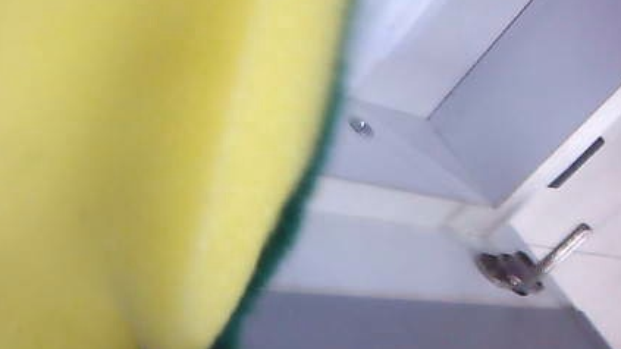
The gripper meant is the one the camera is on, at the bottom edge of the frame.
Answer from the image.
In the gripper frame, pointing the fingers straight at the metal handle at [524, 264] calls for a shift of 13.8 centimetres right and 15.2 centimetres down.
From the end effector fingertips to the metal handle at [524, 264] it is 26.2 centimetres.
